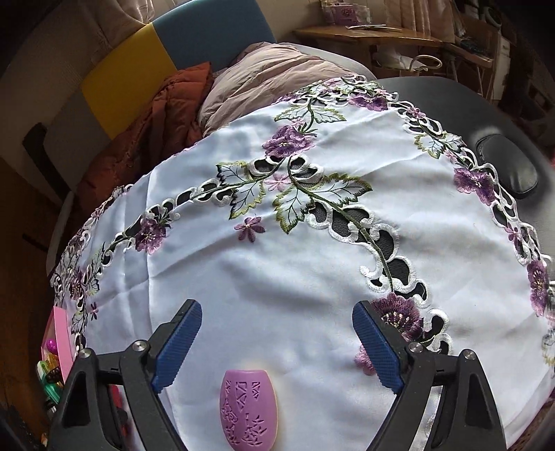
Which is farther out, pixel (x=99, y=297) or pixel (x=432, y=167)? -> pixel (x=99, y=297)
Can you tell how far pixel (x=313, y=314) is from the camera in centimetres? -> 14.9 cm
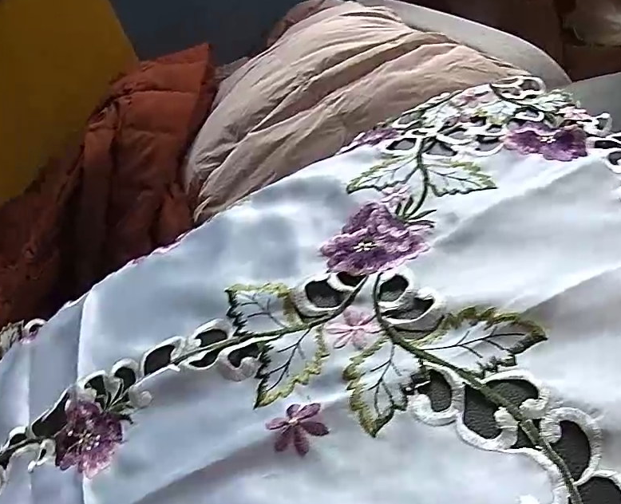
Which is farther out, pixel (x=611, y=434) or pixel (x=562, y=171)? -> pixel (x=562, y=171)
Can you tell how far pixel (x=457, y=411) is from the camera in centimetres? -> 19.1 cm
